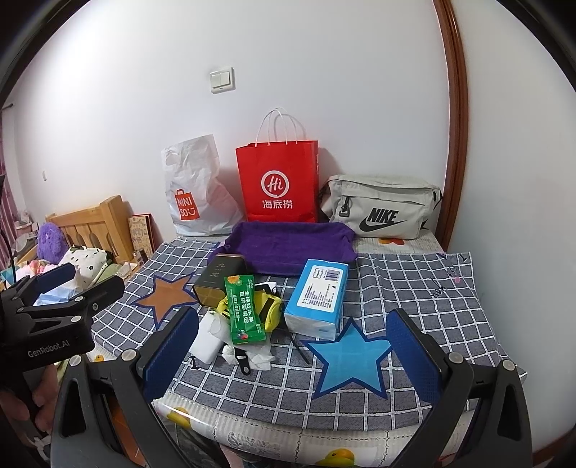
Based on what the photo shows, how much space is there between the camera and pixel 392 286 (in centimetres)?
46.7

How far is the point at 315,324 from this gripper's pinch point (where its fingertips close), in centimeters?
24.7

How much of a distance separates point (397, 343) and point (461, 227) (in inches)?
30.26

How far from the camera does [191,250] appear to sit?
2.104ft

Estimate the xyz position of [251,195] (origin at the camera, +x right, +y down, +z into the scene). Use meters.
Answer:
(-0.129, -0.156, 0.682)

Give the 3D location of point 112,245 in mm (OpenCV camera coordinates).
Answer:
(-1020, 3, 952)

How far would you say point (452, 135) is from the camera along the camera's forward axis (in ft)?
1.791

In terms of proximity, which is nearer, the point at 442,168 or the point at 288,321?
the point at 288,321

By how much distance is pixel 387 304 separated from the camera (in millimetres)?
411

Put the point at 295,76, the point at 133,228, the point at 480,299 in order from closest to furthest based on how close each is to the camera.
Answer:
the point at 480,299, the point at 295,76, the point at 133,228

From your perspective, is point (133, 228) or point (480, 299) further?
point (133, 228)

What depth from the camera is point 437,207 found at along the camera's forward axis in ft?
2.331

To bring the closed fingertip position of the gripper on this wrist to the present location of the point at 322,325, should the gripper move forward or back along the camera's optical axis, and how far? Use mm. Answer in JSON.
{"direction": "forward", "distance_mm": 220}

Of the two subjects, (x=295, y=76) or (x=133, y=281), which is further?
(x=295, y=76)

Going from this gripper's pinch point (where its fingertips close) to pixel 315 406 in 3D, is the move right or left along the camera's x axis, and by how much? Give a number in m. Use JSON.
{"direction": "right", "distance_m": 0.031}

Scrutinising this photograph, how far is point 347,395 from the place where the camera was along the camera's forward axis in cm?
26.7

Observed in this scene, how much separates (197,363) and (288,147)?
56.8cm

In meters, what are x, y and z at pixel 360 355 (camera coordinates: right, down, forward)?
(0.113, 0.185, 0.328)

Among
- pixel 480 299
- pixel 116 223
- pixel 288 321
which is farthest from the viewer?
pixel 116 223

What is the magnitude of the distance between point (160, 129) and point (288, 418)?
996 millimetres

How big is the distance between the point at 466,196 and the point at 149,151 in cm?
124.5

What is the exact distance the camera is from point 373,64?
499 millimetres

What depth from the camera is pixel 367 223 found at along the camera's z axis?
626mm

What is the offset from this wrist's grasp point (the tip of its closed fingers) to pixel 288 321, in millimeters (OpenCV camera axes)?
(-8, 97, 242)

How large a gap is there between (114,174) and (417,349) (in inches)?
50.41

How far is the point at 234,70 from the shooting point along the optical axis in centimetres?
56.3

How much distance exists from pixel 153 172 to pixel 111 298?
2.972 ft
